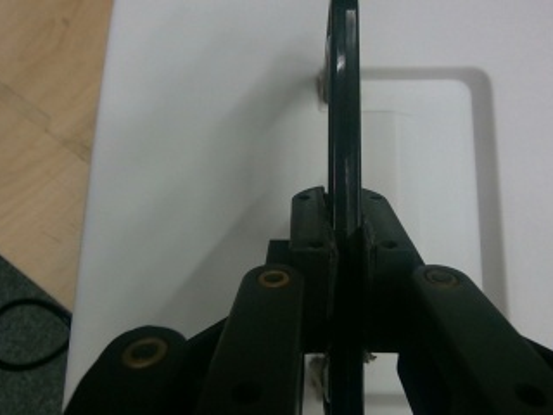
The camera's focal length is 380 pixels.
I'm wondering how far the thin handle at (344, 130) is from point (78, 370).
6.7 in
How far does the camera sit from point (405, 291)?
2.9 in
Looking at this photo, what's the depth of the thin handle at (344, 130)?
3.6 in
Calculate the distance from point (332, 147) to point (405, 291).
1.5 in
how far away is point (184, 319) from point (343, 140)
5.0 in
